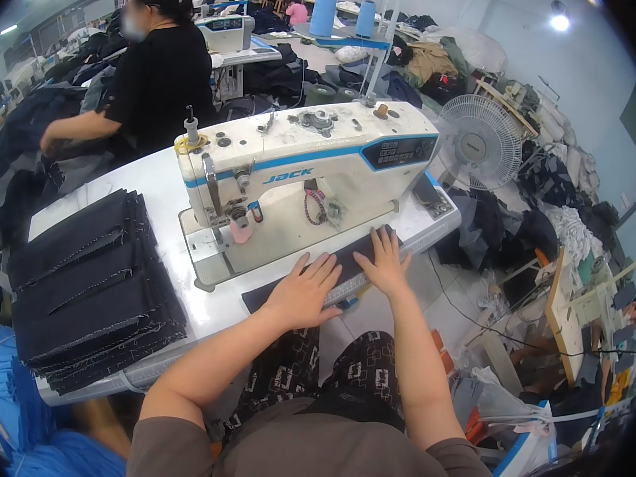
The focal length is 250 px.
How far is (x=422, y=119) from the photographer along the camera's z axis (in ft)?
1.36

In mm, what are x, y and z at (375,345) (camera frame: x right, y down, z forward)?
(159, 287, 604)

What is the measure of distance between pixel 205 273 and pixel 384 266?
1.098 ft

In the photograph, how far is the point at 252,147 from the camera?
0.906 ft

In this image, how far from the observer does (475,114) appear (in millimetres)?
735

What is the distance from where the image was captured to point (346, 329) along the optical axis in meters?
1.06

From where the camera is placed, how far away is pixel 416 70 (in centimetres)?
220.9

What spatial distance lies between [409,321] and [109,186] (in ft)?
2.35

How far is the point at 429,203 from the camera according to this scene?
24.02 inches

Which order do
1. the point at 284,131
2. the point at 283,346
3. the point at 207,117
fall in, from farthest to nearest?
the point at 207,117
the point at 283,346
the point at 284,131

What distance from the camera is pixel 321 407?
0.36m

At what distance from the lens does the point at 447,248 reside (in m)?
1.37

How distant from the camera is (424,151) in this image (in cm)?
43.4

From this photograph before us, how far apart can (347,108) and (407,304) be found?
1.144 feet

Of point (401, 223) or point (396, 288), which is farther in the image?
point (401, 223)

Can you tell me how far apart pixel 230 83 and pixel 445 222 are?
140.8cm

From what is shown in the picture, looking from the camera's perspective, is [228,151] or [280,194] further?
[280,194]

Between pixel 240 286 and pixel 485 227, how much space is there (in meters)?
1.24

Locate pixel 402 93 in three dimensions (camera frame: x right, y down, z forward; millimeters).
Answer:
(459, -760, 1074)

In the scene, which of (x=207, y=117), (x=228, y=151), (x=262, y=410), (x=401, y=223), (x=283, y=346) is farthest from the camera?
(x=207, y=117)

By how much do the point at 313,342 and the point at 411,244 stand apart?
321 millimetres

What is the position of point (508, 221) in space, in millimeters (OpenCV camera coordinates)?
(1202, -108, 1191)

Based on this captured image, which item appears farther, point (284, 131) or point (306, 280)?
point (306, 280)
